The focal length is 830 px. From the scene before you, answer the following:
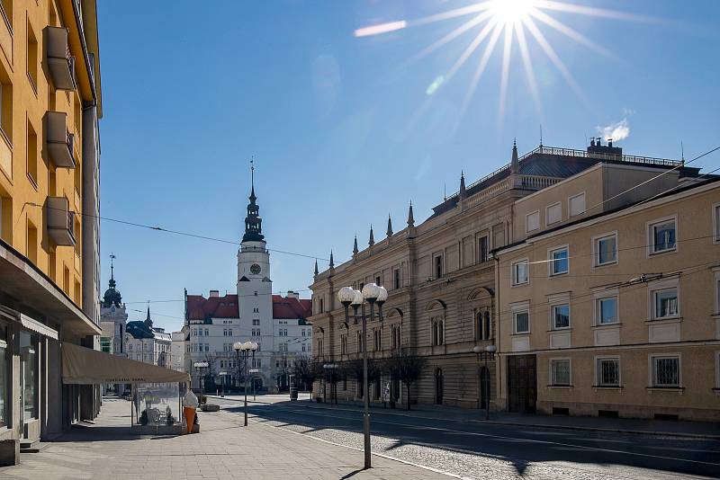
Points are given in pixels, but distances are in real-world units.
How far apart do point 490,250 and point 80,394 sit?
80.8ft

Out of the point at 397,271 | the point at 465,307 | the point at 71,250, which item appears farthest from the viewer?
the point at 397,271

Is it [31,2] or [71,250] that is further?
[71,250]

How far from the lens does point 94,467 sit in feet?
56.3

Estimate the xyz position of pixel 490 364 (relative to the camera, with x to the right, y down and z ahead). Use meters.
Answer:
(8.02, 7.69, 51.03)

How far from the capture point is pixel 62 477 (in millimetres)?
15031

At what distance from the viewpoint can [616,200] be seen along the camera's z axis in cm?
3891

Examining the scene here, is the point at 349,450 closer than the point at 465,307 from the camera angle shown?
Yes

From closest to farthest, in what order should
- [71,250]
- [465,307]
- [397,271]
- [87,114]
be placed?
1. [71,250]
2. [87,114]
3. [465,307]
4. [397,271]

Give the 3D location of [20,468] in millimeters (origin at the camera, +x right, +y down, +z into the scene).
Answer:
(-6608, 4455, 16094)

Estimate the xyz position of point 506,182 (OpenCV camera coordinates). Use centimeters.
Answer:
(880, -349, 4978)

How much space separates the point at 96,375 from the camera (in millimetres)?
27625

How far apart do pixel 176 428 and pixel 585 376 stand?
62.9 feet

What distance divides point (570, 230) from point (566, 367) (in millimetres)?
6605

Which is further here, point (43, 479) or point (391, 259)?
point (391, 259)

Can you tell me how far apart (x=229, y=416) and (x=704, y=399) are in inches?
1040

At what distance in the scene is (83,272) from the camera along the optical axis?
112 ft

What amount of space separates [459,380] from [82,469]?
41275mm

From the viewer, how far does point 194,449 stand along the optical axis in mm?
22094

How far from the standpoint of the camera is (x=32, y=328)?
19453 mm

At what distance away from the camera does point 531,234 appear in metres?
44.8

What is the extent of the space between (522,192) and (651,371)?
668 inches

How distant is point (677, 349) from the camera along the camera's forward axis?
32438 millimetres
